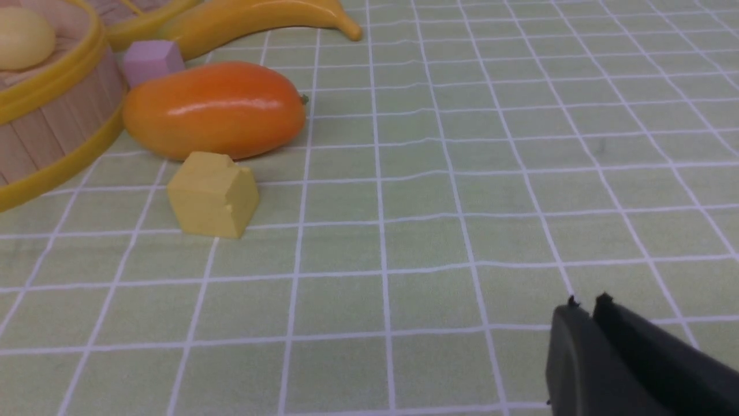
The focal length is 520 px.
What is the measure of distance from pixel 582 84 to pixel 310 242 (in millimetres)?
261

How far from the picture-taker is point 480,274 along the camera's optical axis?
0.278 metres

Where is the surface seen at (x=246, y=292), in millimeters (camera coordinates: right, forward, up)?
(-70, 274, -39)

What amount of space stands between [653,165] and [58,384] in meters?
0.357

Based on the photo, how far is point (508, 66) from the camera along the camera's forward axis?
1.444 ft

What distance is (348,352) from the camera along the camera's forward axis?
9.68 inches

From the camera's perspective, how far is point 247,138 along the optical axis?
1.096 feet

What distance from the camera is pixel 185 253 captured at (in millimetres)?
296

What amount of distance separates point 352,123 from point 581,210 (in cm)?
17.2

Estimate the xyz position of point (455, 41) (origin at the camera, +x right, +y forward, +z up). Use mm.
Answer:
(68, 475, 159)

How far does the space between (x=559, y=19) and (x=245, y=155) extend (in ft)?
1.098

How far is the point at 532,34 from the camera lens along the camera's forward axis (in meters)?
0.479

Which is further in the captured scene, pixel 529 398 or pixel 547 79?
pixel 547 79

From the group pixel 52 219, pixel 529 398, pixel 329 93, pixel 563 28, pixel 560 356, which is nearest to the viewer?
pixel 560 356

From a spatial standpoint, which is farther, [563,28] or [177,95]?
[563,28]

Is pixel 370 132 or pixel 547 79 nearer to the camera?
pixel 370 132

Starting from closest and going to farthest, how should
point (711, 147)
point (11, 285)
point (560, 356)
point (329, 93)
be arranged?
point (560, 356), point (11, 285), point (711, 147), point (329, 93)

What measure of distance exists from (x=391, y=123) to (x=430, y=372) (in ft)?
0.668

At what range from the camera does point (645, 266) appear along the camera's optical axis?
0.279 meters

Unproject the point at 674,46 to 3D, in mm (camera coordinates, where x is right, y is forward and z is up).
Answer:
(253, 454, 148)

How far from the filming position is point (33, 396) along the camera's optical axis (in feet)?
0.772

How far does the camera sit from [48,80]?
0.317 meters

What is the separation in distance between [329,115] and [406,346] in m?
0.210
